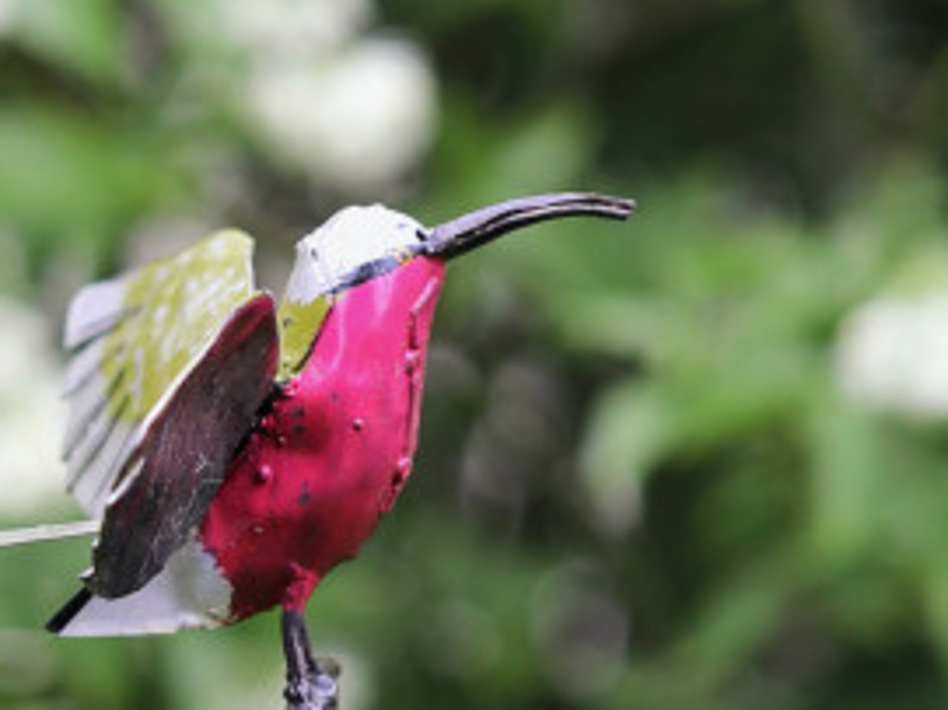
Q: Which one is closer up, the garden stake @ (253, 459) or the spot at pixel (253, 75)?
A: The garden stake @ (253, 459)
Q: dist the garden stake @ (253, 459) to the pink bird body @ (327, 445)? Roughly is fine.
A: 14 millimeters
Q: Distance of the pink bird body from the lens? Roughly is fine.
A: 568 millimeters
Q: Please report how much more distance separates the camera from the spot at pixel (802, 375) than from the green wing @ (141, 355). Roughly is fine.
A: 401 millimeters
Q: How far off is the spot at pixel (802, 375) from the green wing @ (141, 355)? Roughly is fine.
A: 447 millimeters
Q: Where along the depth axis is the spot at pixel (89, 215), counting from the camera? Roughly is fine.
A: 1104 millimeters
